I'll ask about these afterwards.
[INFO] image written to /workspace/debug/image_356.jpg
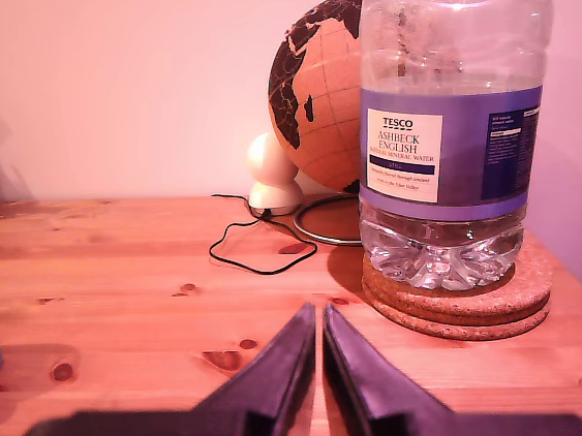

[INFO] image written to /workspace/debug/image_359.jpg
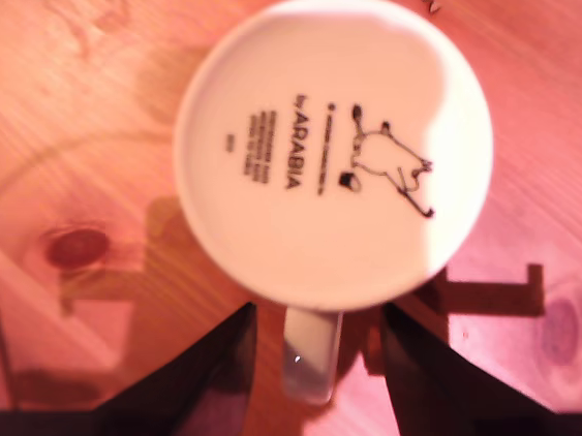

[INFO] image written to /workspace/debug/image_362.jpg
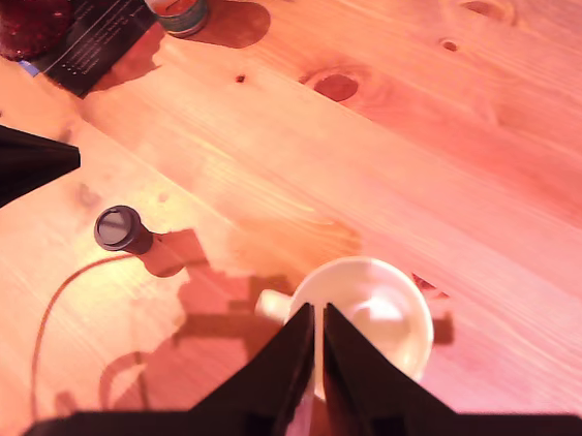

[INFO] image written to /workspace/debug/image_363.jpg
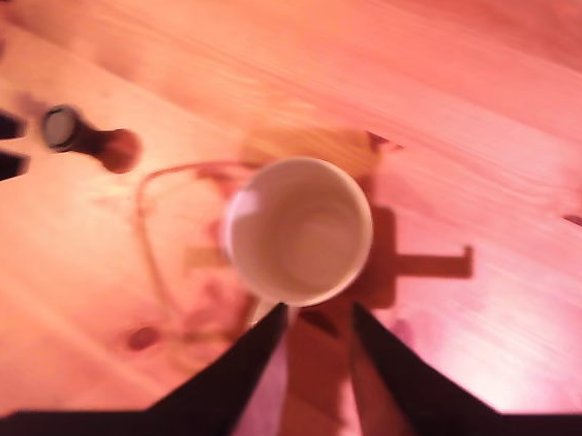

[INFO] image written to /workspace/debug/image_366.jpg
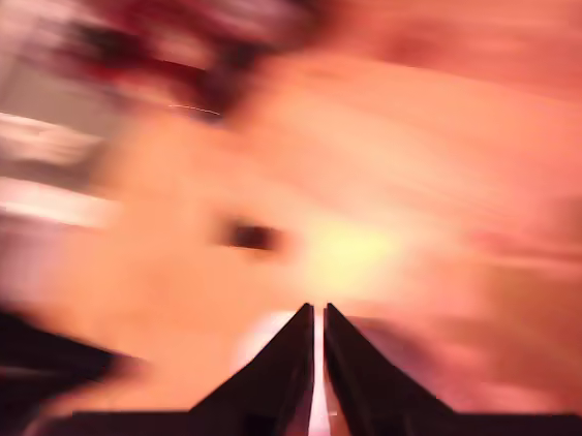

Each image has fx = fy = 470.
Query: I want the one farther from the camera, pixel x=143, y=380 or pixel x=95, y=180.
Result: Pixel x=95, y=180
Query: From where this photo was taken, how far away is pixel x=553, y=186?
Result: 11 in
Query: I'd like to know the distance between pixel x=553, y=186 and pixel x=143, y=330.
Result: 20 in
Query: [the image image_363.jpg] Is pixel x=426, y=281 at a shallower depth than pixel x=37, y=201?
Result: Yes
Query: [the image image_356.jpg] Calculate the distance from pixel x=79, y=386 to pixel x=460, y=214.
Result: 13 in
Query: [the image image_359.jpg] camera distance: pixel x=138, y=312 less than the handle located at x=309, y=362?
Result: No
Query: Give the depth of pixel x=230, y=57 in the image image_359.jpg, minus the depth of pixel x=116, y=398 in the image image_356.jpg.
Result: -10 in
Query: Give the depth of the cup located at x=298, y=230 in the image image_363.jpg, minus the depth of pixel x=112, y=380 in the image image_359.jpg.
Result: 6 in
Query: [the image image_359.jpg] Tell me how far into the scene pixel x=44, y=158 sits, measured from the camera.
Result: 8 in
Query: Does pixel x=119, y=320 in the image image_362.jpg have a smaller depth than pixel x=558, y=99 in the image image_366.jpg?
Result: No
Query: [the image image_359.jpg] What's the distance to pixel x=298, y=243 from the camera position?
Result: 4 in
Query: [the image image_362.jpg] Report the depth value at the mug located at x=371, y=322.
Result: 11 in
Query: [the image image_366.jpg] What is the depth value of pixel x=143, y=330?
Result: 24 in
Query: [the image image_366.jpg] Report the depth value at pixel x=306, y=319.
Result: 5 in
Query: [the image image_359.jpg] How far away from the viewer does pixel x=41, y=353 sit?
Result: 8 in
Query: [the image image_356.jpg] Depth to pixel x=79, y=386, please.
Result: 15 in
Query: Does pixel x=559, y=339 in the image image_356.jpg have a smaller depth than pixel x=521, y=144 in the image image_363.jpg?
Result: No
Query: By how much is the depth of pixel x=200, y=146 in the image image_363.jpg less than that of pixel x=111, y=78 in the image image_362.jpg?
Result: 4 in
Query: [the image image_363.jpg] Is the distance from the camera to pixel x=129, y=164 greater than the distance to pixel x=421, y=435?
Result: Yes
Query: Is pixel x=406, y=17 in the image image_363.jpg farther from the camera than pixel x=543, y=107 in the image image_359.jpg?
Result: Yes
